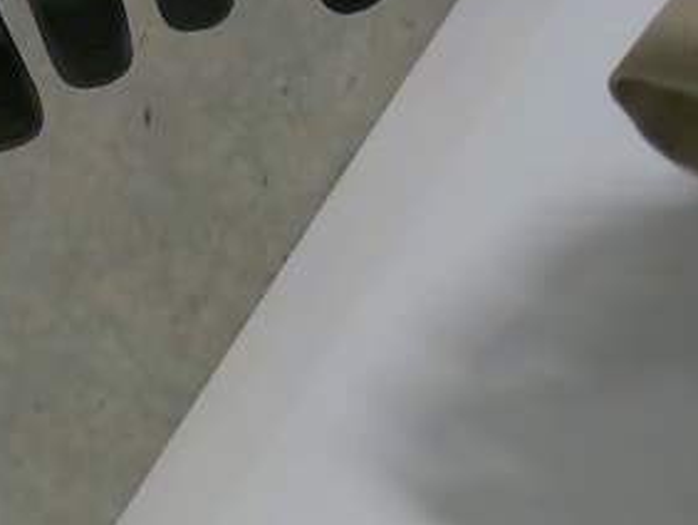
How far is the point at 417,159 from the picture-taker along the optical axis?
0.452m

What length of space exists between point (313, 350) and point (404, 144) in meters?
0.118

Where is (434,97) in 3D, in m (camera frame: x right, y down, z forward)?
(0.042, -0.079, 0.480)

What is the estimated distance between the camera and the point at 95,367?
0.508 metres

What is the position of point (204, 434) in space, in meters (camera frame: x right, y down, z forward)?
(-0.071, 0.085, 0.472)

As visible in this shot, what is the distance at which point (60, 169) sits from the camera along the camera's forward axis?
19.46 inches

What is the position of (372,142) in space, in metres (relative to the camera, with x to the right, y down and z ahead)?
(0.013, -0.062, 0.513)

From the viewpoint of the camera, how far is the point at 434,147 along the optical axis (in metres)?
0.445

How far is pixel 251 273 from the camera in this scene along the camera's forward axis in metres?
0.522

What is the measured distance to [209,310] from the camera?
519mm

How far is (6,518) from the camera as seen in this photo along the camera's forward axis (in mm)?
504

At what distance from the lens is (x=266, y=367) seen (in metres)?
0.454

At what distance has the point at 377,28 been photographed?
20.75 inches

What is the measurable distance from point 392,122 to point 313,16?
0.232 ft
